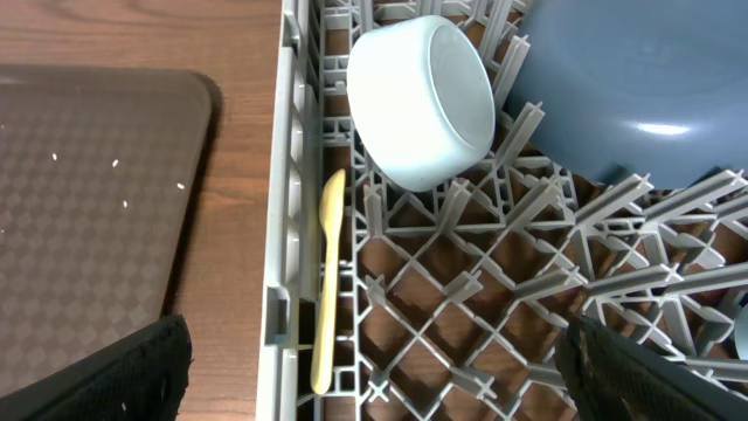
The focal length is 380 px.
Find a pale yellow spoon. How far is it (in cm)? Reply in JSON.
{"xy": [333, 193], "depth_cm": 28.4}
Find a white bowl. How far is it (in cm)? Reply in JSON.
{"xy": [418, 87], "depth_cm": 21.0}
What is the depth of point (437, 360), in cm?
27.3
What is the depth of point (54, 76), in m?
0.366
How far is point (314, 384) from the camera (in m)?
0.242
